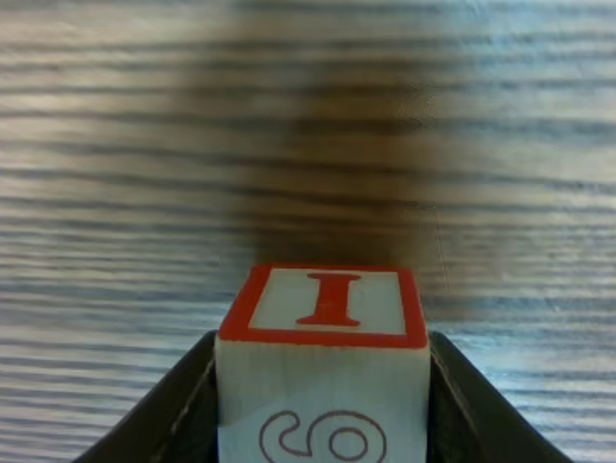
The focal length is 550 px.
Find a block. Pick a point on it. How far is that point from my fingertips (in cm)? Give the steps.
Where the fingertips would meet: at (321, 363), depth ~ 9.5 cm
Block: at (321, 342), depth ~ 7.8 cm
Ahead = object depth - fingertip depth = 7.8 - 9.5 = -1.7 cm
Right of the fingertips ~ 0.0 cm
Down from the fingertips ~ -0.9 cm
Total distance = sqrt(ahead**2 + right**2 + down**2) = sqrt((-1.7)**2 + 0.0**2 + (-0.9)**2) = 1.9 cm
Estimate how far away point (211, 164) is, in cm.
10.8
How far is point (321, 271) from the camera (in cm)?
10.5
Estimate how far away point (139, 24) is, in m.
0.104
